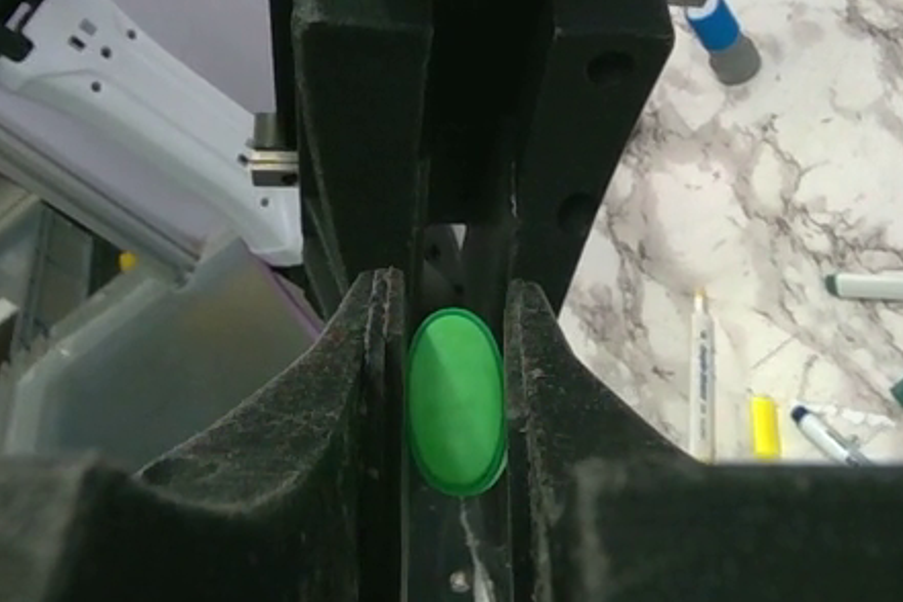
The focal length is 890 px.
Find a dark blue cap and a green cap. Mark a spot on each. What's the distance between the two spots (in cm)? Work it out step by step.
Dark blue cap: pixel (707, 27), depth ≈ 57.9 cm
Green cap: pixel (453, 392), depth ≈ 12.5 cm
Difference in the image plane ≈ 19.5 cm
Depth difference = 57.9 - 12.5 = 45.4 cm
Distance = √(difference in the image plane² + depth difference²) = √(19.5² + 45.4²) = 49.4 cm
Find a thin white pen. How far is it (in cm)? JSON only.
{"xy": [852, 287], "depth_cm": 47.1}
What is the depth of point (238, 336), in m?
0.775
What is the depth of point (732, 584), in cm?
3.1
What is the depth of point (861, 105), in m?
0.545
